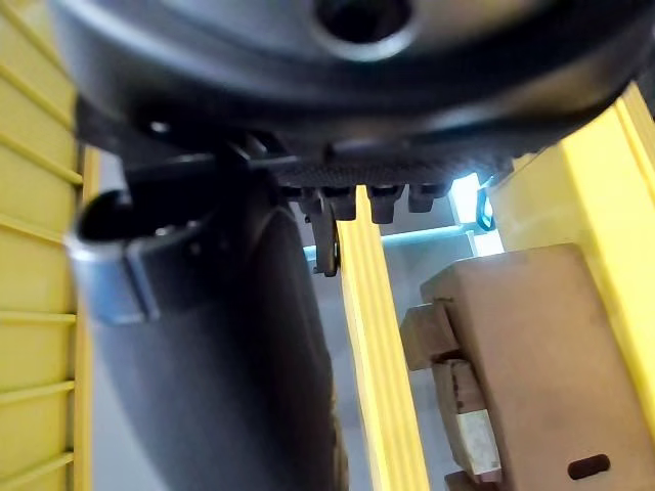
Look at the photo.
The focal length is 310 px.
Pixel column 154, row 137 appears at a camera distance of 2.3 inches.
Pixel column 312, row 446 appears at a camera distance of 2.3 inches.
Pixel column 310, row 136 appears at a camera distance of 2.3 inches.
